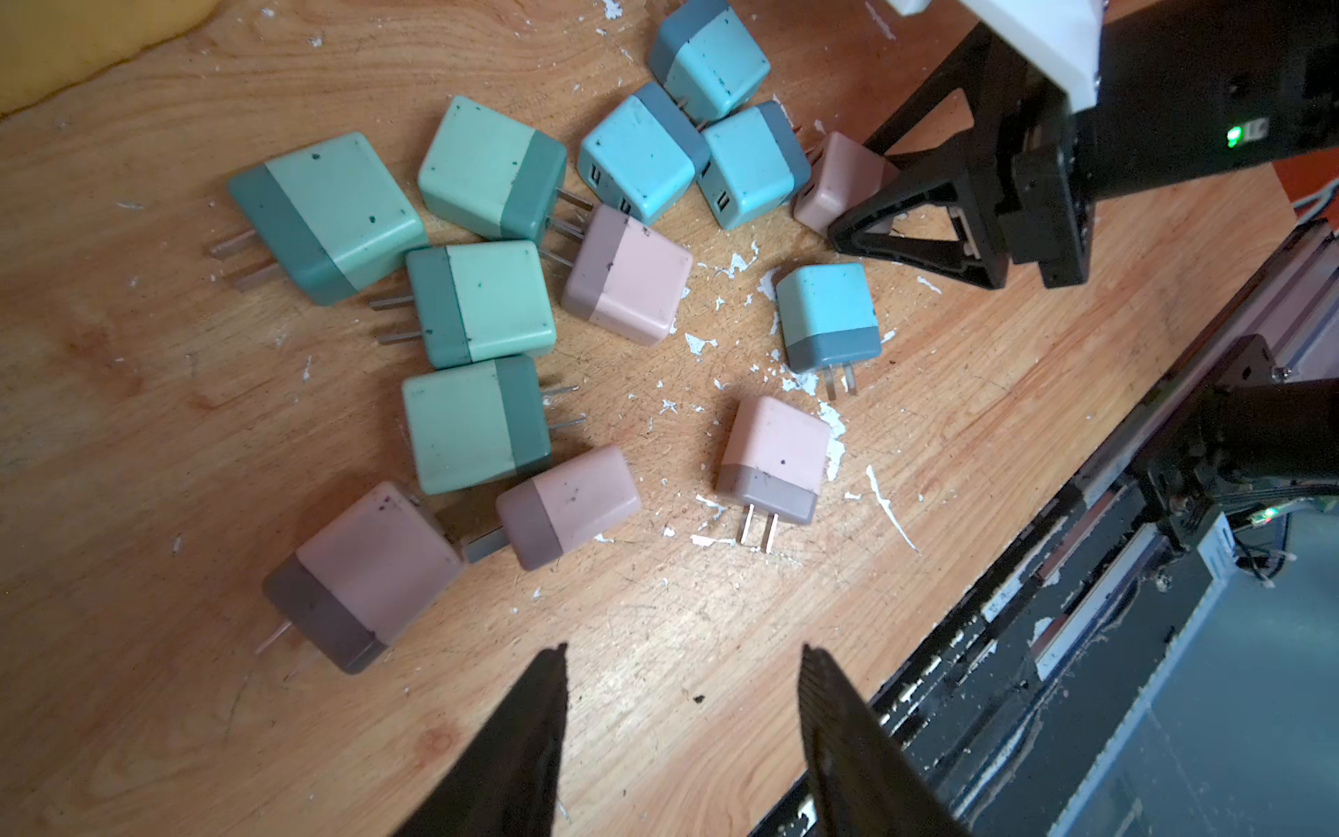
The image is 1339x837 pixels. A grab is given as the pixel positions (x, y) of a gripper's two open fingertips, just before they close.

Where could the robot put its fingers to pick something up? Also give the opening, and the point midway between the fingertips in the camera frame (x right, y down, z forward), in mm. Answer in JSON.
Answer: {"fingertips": [[539, 439], [589, 559]], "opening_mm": 49, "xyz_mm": [-45, 35, 188]}

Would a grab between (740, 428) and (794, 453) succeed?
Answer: No

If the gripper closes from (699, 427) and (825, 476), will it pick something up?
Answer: Yes

